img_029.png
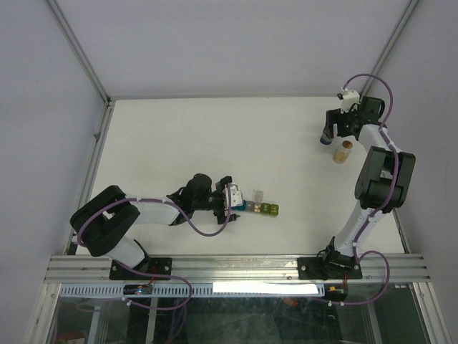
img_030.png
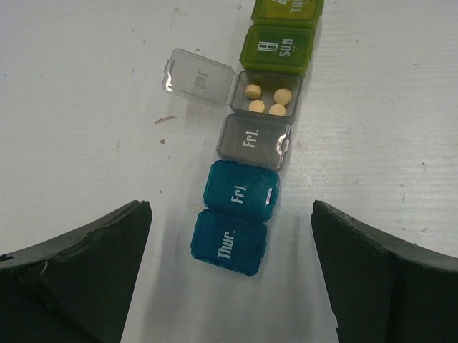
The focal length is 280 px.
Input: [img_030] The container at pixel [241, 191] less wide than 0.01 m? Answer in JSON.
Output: {"result": false}
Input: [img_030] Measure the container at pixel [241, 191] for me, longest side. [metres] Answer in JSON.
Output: {"result_m": 0.040}
